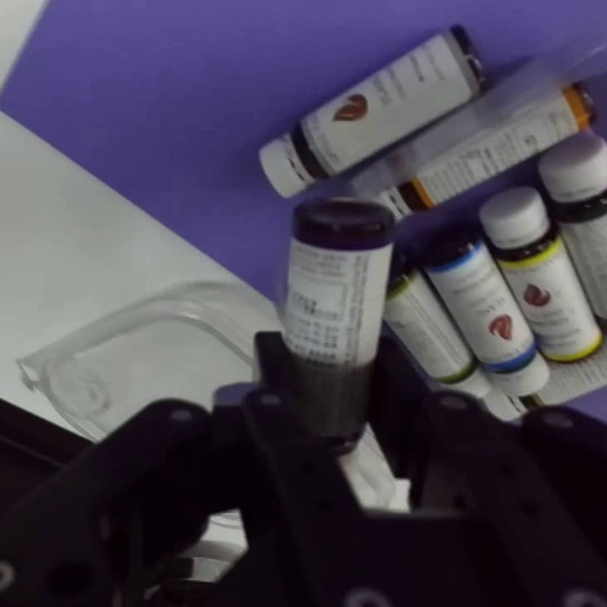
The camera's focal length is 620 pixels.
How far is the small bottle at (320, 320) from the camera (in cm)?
15.5
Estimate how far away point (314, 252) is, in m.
0.148
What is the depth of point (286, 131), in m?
0.241
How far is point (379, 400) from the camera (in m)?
0.158
